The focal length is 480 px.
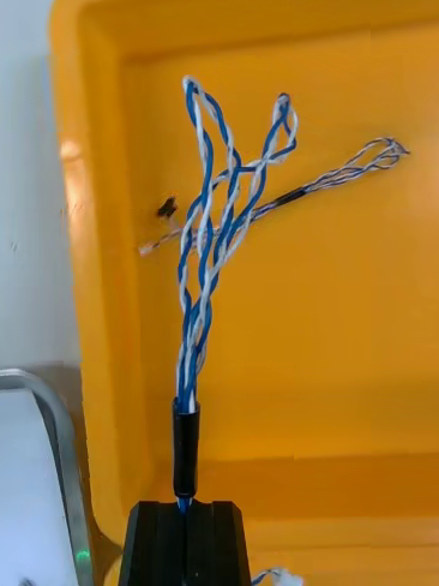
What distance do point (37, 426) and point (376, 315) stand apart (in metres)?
0.236

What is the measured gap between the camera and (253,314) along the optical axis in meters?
0.308

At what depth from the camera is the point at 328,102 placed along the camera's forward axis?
295 millimetres

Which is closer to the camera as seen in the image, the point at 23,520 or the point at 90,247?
the point at 90,247

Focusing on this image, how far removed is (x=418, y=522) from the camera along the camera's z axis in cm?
25.1

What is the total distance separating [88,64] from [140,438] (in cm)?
22.4

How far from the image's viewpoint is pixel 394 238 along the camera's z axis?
0.986 ft

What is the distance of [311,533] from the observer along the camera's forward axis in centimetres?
25.2

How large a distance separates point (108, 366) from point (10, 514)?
16.6 centimetres

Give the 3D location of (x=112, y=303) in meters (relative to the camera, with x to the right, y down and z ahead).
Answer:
(-0.059, 0.006, 0.258)

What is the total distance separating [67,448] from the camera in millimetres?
295

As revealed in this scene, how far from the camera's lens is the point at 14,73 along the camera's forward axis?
30.3cm

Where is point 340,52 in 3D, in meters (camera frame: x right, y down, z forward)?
(0.074, -0.148, 0.293)

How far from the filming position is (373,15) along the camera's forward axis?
279mm

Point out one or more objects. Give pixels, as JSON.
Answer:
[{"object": "twisted cable", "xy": [204, 261]}]

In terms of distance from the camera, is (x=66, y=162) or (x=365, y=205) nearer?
(x=66, y=162)

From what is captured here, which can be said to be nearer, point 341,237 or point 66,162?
point 66,162

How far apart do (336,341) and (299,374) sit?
3.1cm
